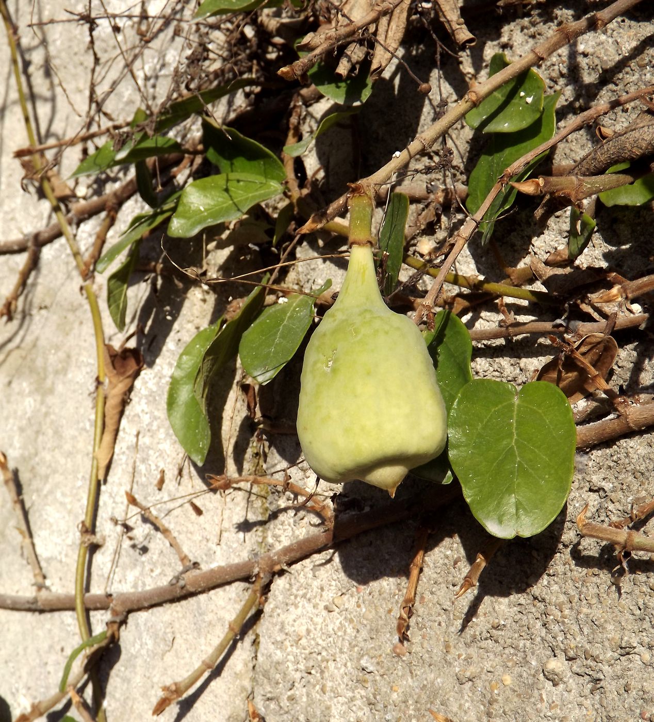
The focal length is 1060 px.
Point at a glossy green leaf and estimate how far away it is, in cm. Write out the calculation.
Position in the image: (448, 378)
Edges: (438, 482), (453, 313)
Size in the image = √((453 - 438)² + (482 - 313)²) = 170 px
Physical size ≈ 5.1 cm
Distance = focal length × physical size / size in the image = 1060 × 5.1 / 170 = 31.8 cm
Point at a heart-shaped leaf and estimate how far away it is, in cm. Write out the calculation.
Position in the image: (513, 454)
Edges: (502, 382), (523, 535)
Size in the image = √((523 - 502)² + (535 - 382)²) = 154 px
Physical size ≈ 4.4 cm
Distance = focal length × physical size / size in the image = 1060 × 4.4 / 154 = 30.3 cm
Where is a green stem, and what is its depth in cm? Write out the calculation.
Position in the image: (483, 283)
Edges: (404, 262), (559, 302)
Size in the image = √((559 - 404)² + (302 - 262)²) = 160 px
Physical size ≈ 5.2 cm
Distance = focal length × physical size / size in the image = 1060 × 5.2 / 160 = 34.5 cm
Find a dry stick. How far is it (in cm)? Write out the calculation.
Position in the image: (216, 652)
Edges: (158, 714), (269, 575)
Size in the image = √((269 - 158)² + (714 - 575)²) = 178 px
Physical size ≈ 6.1 cm
Distance = focal length × physical size / size in the image = 1060 × 6.1 / 178 = 36.3 cm
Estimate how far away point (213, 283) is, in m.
0.398
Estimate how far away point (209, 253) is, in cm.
41.3
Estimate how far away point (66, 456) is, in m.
0.443
